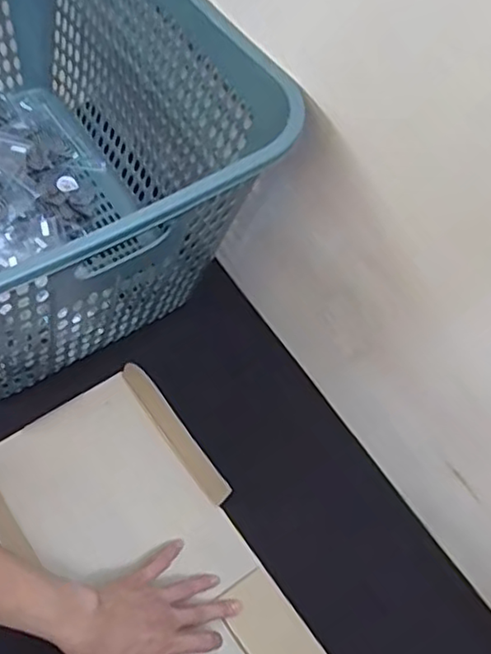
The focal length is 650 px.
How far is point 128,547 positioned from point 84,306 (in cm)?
29.6

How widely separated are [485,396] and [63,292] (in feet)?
1.255

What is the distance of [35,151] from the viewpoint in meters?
0.888

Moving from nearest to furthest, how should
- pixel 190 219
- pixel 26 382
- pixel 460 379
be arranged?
pixel 190 219, pixel 460 379, pixel 26 382

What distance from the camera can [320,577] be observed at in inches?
30.69

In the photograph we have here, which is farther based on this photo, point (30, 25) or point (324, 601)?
point (30, 25)

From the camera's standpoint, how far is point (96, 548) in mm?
713

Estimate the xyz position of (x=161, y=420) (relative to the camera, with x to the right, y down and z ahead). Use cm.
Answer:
(-10.4, 11.3, 77.4)

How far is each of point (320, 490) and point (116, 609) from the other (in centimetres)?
31.0

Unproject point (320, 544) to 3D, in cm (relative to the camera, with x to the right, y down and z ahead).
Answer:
(8.3, 25.9, 79.3)

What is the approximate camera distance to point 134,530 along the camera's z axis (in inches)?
28.77

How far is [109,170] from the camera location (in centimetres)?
94.8

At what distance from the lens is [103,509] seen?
733 mm

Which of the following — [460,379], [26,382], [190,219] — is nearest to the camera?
[190,219]

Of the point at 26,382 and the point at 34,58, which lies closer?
the point at 26,382

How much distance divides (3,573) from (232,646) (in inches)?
11.77

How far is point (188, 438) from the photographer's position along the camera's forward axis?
0.775 meters

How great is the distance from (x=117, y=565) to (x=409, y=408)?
358 mm

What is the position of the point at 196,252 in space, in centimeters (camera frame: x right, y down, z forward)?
(-5.5, -7.8, 68.3)

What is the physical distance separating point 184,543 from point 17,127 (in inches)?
24.36

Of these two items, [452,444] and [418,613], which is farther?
[418,613]

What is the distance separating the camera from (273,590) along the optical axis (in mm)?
730

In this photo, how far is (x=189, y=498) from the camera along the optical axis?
75.2 centimetres
